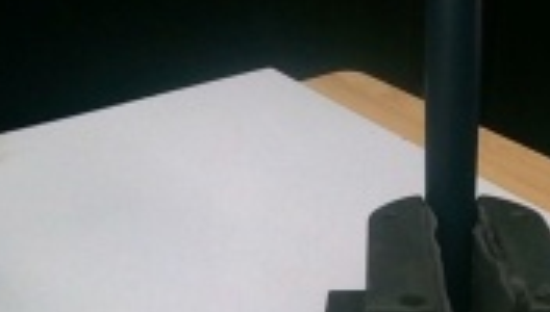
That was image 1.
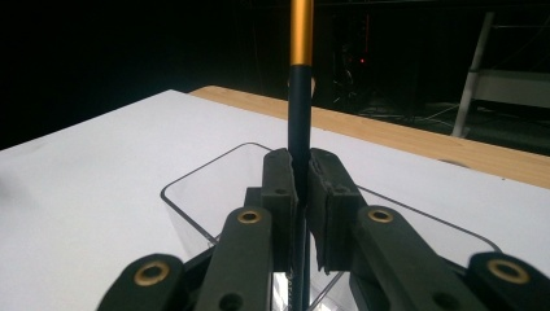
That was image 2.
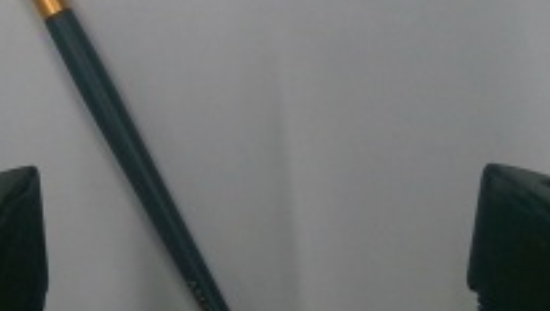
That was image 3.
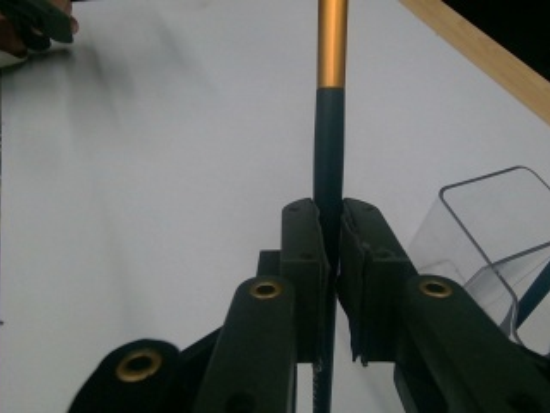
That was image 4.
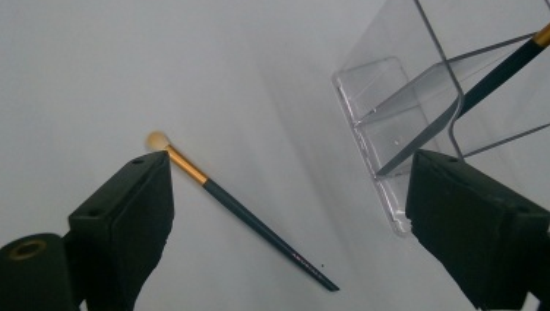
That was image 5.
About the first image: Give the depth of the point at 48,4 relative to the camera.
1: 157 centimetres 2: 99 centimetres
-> 2: 99 centimetres
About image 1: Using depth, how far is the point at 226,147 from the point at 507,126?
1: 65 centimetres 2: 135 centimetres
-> 2: 135 centimetres
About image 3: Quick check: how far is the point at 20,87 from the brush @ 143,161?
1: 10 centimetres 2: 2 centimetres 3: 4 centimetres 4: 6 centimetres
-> 3: 4 centimetres
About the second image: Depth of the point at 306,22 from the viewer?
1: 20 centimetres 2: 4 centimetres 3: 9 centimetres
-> 3: 9 centimetres
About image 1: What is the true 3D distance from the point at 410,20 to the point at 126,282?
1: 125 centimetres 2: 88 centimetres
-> 1: 125 centimetres
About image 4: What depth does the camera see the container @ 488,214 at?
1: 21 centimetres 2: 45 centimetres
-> 1: 21 centimetres
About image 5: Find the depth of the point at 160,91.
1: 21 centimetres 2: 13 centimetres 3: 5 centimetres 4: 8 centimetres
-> 1: 21 centimetres
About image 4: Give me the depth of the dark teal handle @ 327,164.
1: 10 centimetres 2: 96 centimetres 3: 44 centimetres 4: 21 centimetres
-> 1: 10 centimetres
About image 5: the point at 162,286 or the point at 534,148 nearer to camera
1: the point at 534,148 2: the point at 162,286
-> 2: the point at 162,286
